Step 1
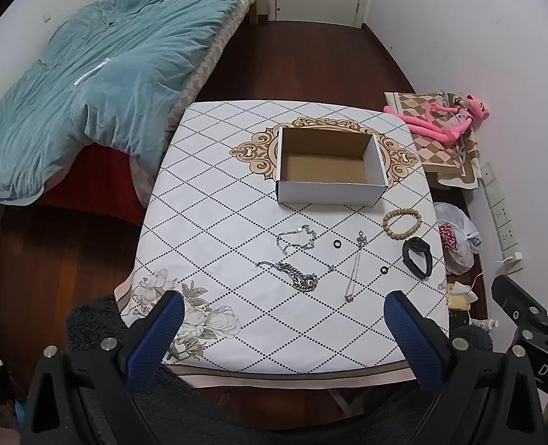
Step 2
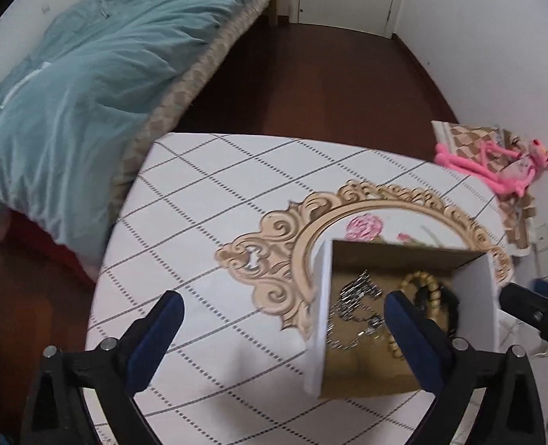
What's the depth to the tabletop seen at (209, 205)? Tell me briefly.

27.5 cm, roughly.

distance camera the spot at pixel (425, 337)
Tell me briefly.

6.9 cm from the camera.

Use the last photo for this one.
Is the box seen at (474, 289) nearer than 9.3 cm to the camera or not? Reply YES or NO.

NO

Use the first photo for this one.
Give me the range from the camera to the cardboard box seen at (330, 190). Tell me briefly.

38.0 cm, roughly.

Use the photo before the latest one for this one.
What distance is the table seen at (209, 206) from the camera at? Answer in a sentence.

Its depth is about 42.6 cm.

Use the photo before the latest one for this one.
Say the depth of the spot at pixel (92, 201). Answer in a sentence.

The spot at pixel (92, 201) sits about 61.7 cm away.

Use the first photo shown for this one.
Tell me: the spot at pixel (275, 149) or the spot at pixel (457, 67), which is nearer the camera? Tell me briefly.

The spot at pixel (275, 149), it seems.

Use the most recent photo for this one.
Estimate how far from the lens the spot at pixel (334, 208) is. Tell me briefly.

Close to 27.4 cm.

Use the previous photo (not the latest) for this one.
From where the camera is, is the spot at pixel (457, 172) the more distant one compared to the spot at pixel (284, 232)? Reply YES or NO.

YES

